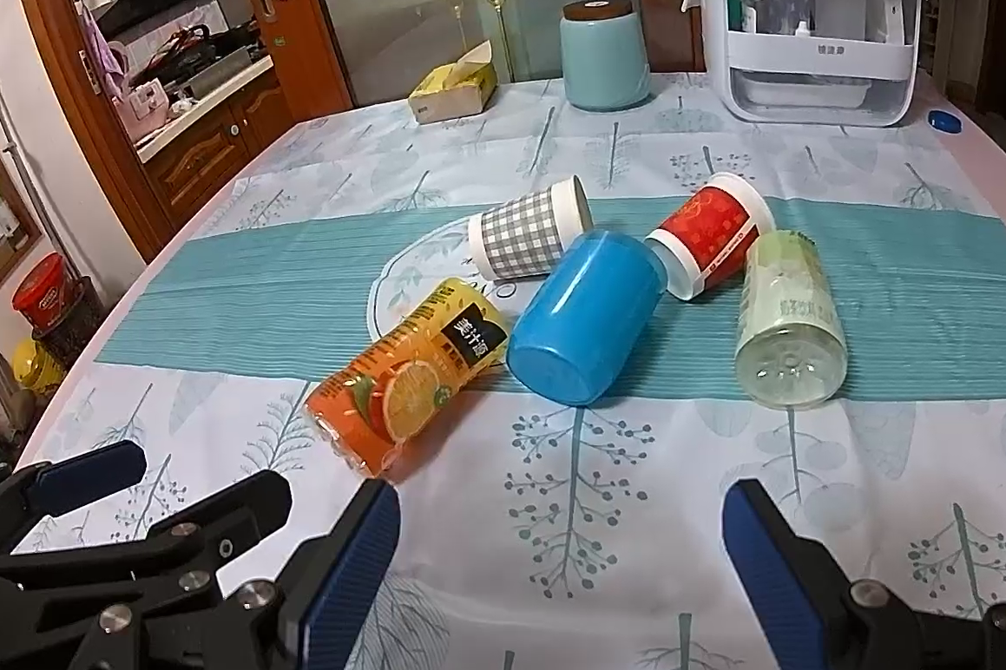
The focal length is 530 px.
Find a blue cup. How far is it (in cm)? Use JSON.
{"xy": [570, 344], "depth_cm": 29.0}
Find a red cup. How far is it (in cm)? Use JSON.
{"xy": [700, 246], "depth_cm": 33.7}
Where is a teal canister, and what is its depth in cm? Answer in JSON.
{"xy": [600, 34], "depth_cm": 55.6}
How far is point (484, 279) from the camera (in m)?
0.42
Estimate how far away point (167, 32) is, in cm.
144.9
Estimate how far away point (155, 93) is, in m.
1.14
